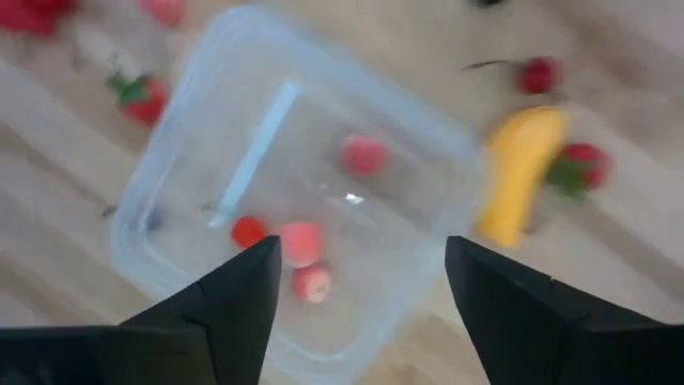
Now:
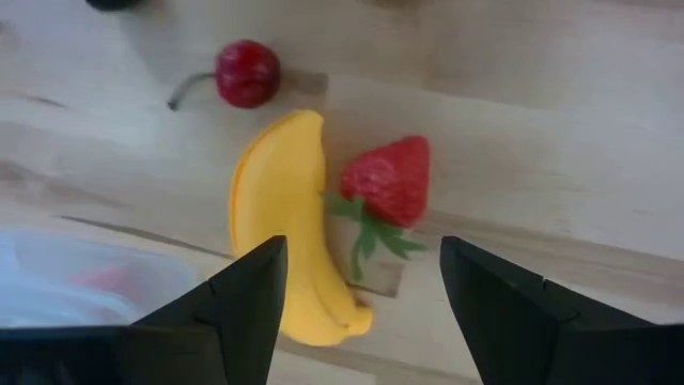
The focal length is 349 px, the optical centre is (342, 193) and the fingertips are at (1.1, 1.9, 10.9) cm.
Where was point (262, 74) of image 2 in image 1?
[543, 81]
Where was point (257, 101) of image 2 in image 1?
[531, 92]
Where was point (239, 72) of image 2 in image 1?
[531, 74]
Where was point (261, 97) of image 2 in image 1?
[534, 91]
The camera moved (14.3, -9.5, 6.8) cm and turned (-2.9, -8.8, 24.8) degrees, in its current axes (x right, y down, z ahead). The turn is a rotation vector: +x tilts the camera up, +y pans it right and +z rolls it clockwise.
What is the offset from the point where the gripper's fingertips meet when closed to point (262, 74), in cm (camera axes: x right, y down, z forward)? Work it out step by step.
Same point in image 1: (543, 81)
Lens distortion: small
With the camera's turn undone = (543, 81) rotated by (2.9, 8.8, -24.8) degrees = (545, -46)
Parallax in x = 545 - 262 = 283 px
Pixels from centre = 545 - 342 = 203 px
Depth = (focal length · move right - pixels from centre · move ahead) / parallax = (349 · 14.3 - 203 · 6.8) / 283 = (4990.7 - 1380.4) / 283 = 3610.3 / 283 = 12.8 cm
Right of the camera = (x - centre x) · depth / focal length = (262 - 342) · 12.8 / 349 = -2.9 cm
Down from the camera = (y - centre y) · depth / focal length = (74 - 193) · 12.8 / 349 = -4.4 cm
From the fingertips = (right, down, depth) - fingertips = (-2.9, -4.4, 12.8) - (1.1, 1.9, 10.9) = (-4.0, -6.3, 1.9) cm
Between the fingers? no
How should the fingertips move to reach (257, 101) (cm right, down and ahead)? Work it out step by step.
Same point in image 1: (531, 92)
Lens distortion: small
With the camera's turn undone = (531, 92) rotated by (2.9, 8.8, -24.8) degrees = (537, -28)
Parallax in x = 537 - 257 = 280 px
Pixels from centre = 537 - 342 = 195 px
Depth = (focal length · move right - pixels from centre · move ahead) / parallax = (349 · 14.3 - 195 · 6.8) / 280 = (4990.7 - 1326) / 280 = 3664.7 / 280 = 13.1 cm
Right of the camera = (x - centre x) · depth / focal length = (257 - 342) · 13.1 / 349 = -3.2 cm
Down from the camera = (y - centre y) · depth / focal length = (101 - 193) · 13.1 / 349 = -3.5 cm
From the fingertips = (right, down, depth) - fingertips = (-3.2, -3.5, 13.1) - (1.1, 1.9, 10.9) = (-4.3, -5.4, 2.2) cm
Between the fingers? no
